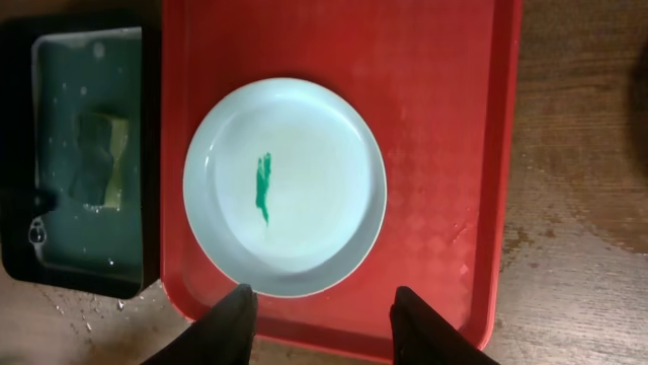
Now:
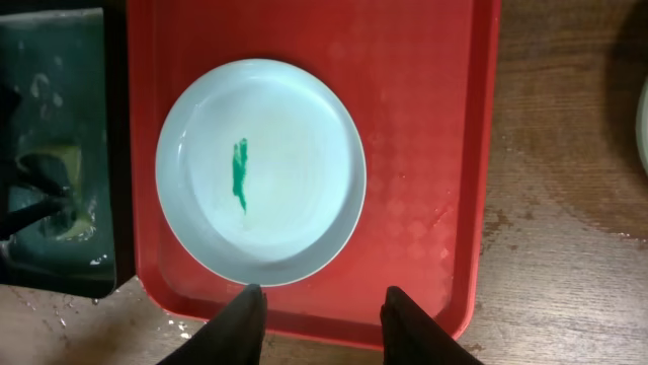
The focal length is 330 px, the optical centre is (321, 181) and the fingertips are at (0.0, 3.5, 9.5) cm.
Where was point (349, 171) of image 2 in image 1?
[369, 185]
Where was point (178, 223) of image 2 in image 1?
[203, 233]
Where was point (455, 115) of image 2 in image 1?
[474, 133]
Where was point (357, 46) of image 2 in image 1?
[379, 65]
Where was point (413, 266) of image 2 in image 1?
[432, 281]
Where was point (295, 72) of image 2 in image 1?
[318, 91]
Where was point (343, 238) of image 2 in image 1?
[363, 252]
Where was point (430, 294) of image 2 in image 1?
[450, 310]
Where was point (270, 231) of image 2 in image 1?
[291, 243]
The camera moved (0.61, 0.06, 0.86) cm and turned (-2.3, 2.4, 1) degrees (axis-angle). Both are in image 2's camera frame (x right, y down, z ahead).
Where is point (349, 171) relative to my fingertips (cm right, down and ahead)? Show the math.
Same point in image 1: (369, 185)
Lens distortion: small
With the camera's turn undone = (369, 185) rotated by (2.3, -2.4, -1) degrees = (355, 171)
Shift in x = 355 - 349 = 6 px, too small to triangulate
Depth by eye ≈ 27.1 cm
Right of the camera = (x - centre x) · depth / focal length = (349 - 321) · 27.1 / 330 = 2.3 cm
Down from the camera = (y - centre y) · depth / focal length = (171 - 181) · 27.1 / 330 = -0.8 cm
Offset = (right, down, depth) - fingertips = (2.3, -0.8, 27.1) - (0.0, 3.5, 9.5) = (2.3, -4.3, 17.6) cm
Would closing now pinch that exact spot? no
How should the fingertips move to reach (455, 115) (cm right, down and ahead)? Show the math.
Same point in image 1: (474, 133)
Lens distortion: small
With the camera's turn undone = (474, 133) rotated by (2.3, -2.4, -1) degrees = (458, 118)
Shift in x = 458 - 455 = 3 px, too small to triangulate
Depth by eye ≈ 25.3 cm
Right of the camera = (x - centre x) · depth / focal length = (455 - 321) · 25.3 / 330 = 10.3 cm
Down from the camera = (y - centre y) · depth / focal length = (115 - 181) · 25.3 / 330 = -5.1 cm
Offset = (right, down, depth) - fingertips = (10.3, -5.1, 25.3) - (0.0, 3.5, 9.5) = (10.3, -8.6, 15.8) cm
Would closing now pinch that exact spot? no
